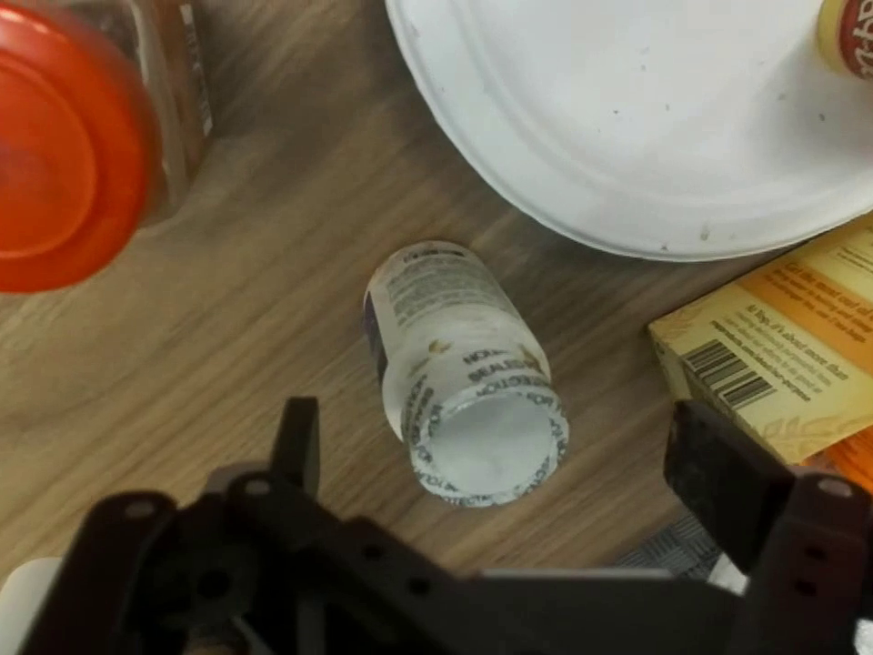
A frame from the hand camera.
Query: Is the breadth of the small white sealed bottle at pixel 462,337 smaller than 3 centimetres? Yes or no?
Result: no
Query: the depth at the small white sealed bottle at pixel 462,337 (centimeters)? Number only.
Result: 16.7
